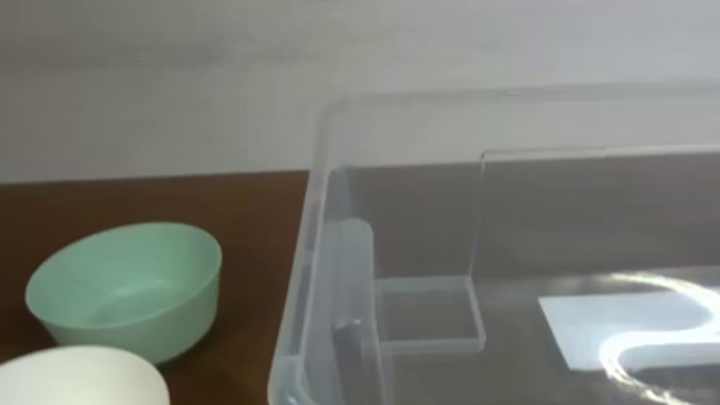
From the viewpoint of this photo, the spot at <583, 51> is 58 cm away.
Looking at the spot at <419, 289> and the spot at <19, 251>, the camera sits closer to the spot at <419, 289>.
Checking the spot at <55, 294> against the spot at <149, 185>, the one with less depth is the spot at <55, 294>.
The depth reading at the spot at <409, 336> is 38 cm.
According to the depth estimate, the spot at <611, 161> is 38 cm from the camera.
